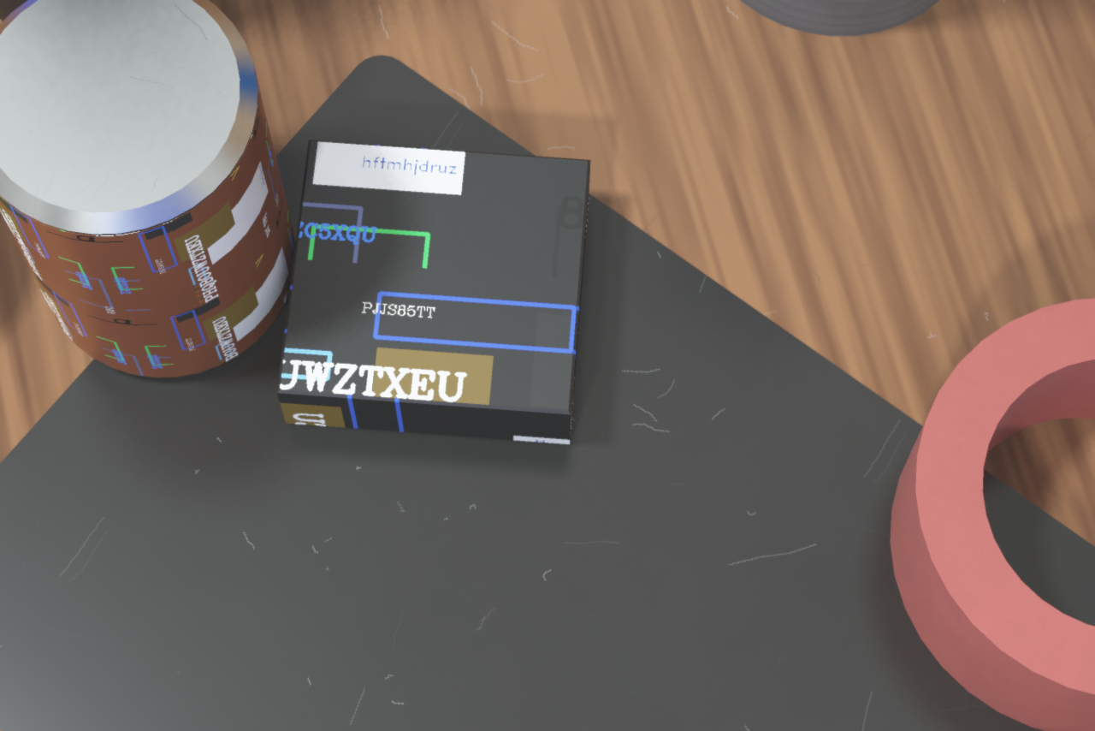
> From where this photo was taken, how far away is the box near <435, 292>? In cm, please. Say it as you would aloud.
sixty-six centimetres
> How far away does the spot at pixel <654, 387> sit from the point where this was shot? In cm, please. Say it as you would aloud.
sixty-eight centimetres
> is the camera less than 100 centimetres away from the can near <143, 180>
yes
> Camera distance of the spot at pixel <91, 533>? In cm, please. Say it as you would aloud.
sixty-seven centimetres
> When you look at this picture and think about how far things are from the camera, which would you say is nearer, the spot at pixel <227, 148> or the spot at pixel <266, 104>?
the spot at pixel <227, 148>
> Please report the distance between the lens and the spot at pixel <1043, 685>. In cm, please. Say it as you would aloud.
sixty-one centimetres
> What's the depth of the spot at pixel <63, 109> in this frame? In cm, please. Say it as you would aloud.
fifty-nine centimetres
